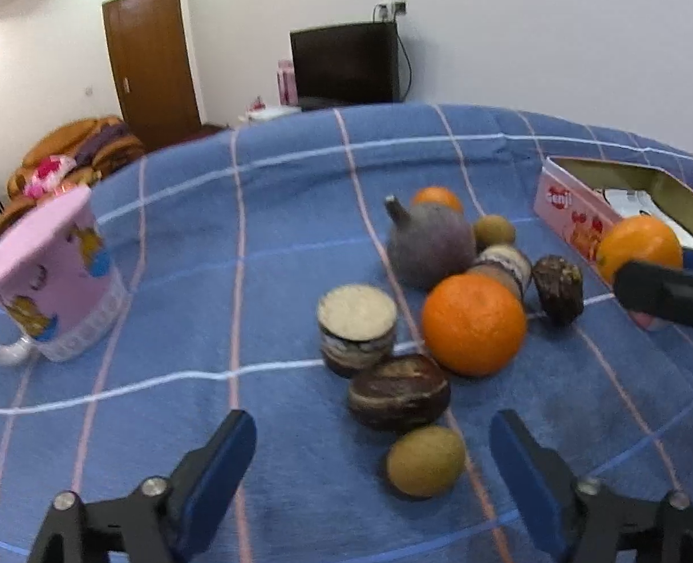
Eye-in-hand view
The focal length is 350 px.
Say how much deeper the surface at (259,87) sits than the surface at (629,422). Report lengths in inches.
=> 95.3 in, approximately.
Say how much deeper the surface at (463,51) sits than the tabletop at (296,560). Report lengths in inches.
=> 42.0 in, approximately.
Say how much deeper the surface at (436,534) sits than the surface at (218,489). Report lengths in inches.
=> 0.9 in, approximately.
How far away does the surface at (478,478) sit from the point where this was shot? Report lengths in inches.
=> It's about 4.3 in away.
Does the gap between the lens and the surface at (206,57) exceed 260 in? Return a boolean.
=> false
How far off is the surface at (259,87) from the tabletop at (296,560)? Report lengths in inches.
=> Roughly 121.1 in in a straight line.
